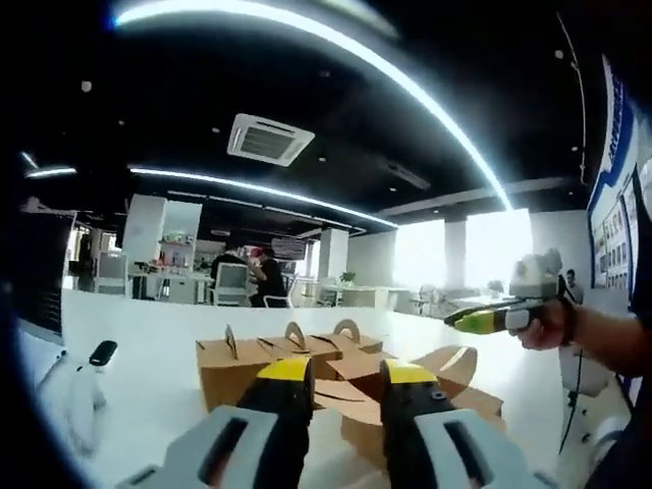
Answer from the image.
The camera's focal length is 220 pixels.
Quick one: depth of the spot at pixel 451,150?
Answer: 2.378 m
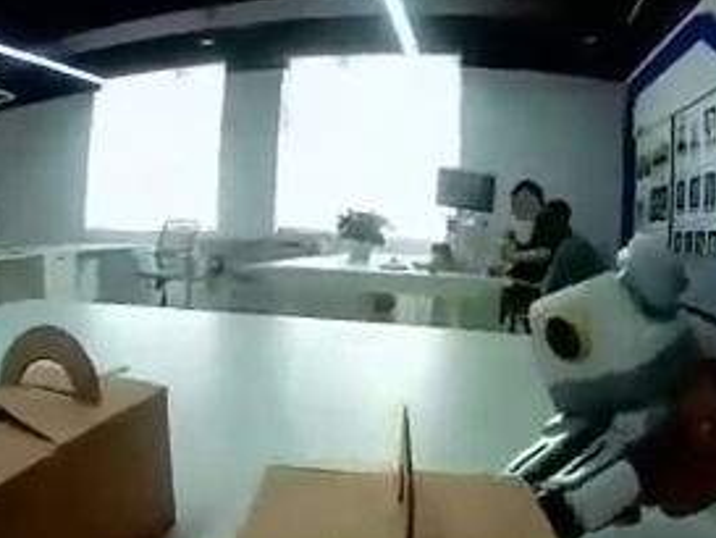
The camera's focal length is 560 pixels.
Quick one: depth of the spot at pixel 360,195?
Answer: 4.885 m
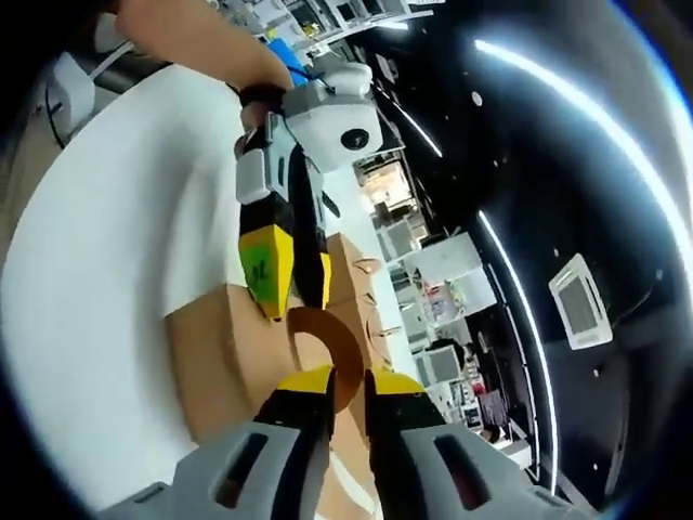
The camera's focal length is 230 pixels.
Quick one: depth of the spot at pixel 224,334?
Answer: 0.095 m
